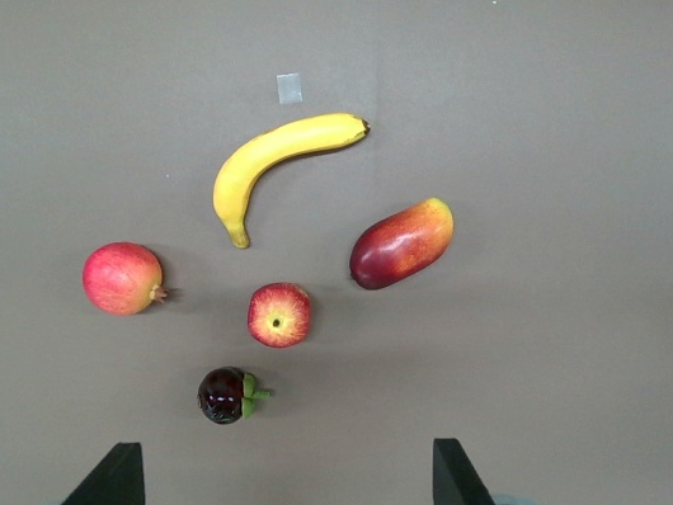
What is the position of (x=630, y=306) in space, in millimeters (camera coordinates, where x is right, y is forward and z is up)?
(332, 560, -61)

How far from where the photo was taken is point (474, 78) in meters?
0.526

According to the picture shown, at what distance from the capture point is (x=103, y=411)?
0.579 metres

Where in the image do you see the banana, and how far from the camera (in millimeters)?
(272,160), 509 millimeters

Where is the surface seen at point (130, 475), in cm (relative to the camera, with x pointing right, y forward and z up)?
(-5.9, 13.8, -6.4)

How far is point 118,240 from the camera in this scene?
549 mm

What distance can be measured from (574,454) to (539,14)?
0.499 m

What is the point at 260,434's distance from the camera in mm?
583

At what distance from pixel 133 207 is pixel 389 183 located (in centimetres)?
28.5

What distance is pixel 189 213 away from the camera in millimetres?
546

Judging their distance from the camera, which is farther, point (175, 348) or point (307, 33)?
point (175, 348)

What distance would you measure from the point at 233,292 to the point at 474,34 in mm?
380

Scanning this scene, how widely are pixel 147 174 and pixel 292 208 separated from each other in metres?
0.164

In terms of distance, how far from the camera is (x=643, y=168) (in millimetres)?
539

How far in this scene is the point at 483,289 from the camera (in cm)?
55.8

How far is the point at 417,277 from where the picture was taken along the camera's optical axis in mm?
555

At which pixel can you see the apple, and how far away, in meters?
[278,314], 0.497 meters
